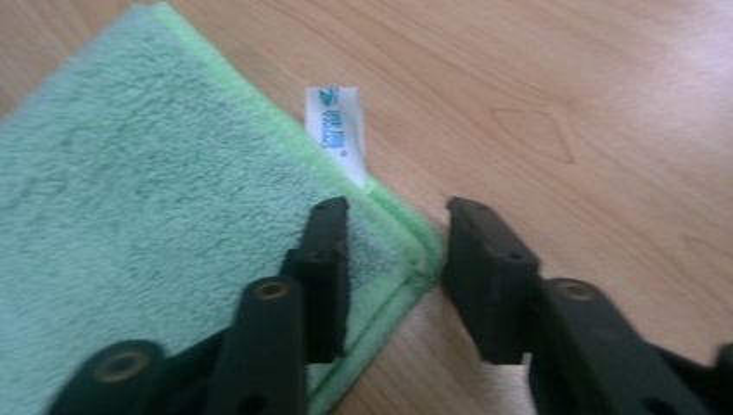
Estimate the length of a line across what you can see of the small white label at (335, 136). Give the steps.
True span ≈ 1.3 cm
Edges: (314, 138), (364, 135)
Span in pixels = √((364 - 314)² + (138 - 135)²) = 50 px
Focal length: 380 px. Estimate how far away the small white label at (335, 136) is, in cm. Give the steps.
Distance = focal length × true span / span in pixels = 380 × 1.3 / 50 = 9.9 cm
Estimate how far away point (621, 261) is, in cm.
11.1
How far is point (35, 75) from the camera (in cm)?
14.2
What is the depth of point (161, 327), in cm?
8.5
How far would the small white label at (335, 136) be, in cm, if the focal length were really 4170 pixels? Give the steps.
Distance = focal length × true span / span in pixels = 4170 × 1.3 / 50 = 108.4 cm
